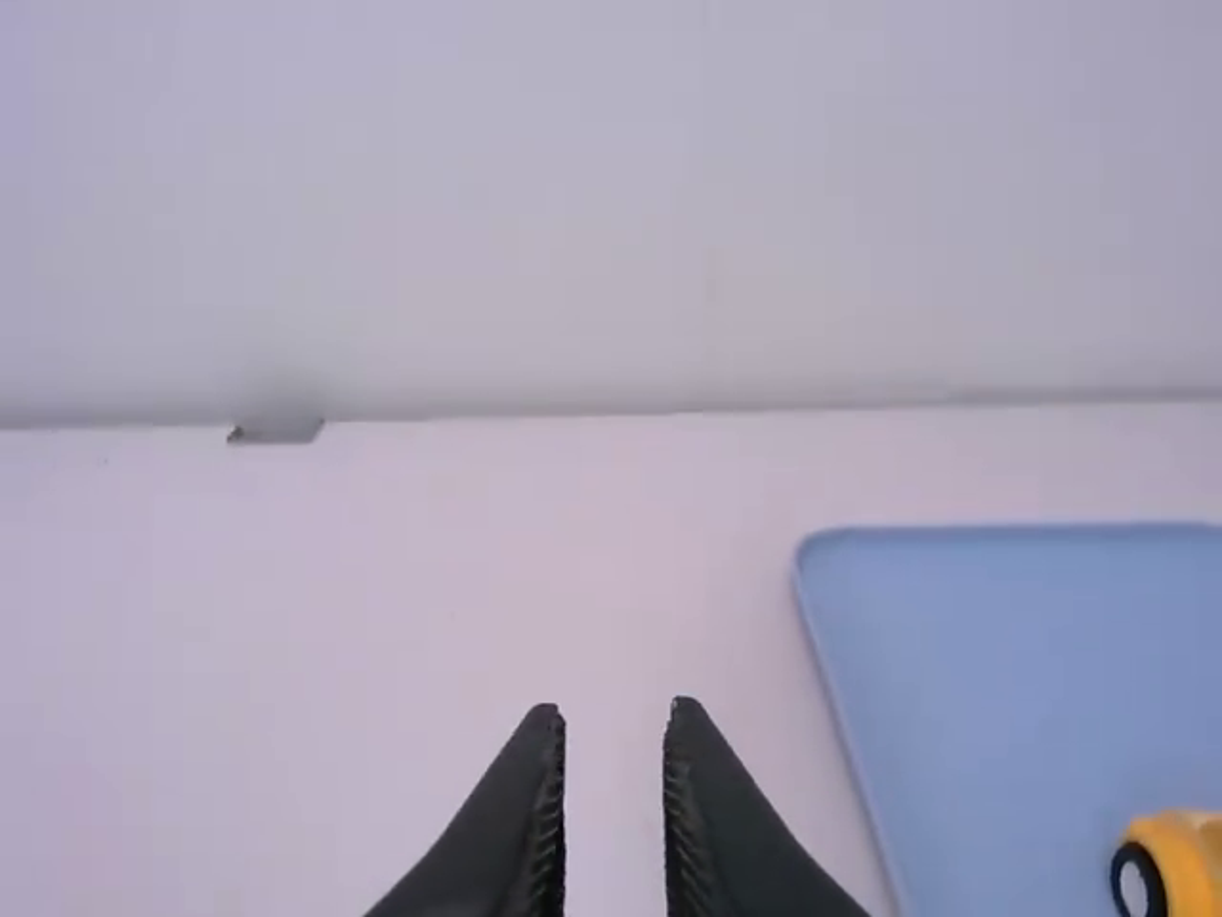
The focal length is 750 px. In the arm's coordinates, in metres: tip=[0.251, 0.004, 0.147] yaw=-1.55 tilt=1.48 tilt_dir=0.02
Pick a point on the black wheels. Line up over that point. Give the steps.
Black wheels: pixel (1135, 883)
Where the gripper would land: below the image
Error right in the image ≈ 0.175 m
Error up in the image ≈ 0.082 m
Image right, in the arm's axes = (cos(yaw), sin(yaw)) = (cos(-1.55), sin(-1.55)) = (0.021, -1.000)
Image up, in the arm's axes = (-sin(yaw), cos(yaw)) = (1.000, 0.021)
Move = error right × image right + error up × image up = 0.175 × (0.021, -1.000) + 0.082 × (1.000, 0.021) = (0.086, -0.173) m
Target = tip + move = (0.251, 0.004) + (0.086, -0.173) = (0.337, -0.169) m
Distance to move = √(0.086² + (-0.173)²) = 0.193 m
Lined up already (within 0.02 m)? 0.193 ≥ 0.02, so no
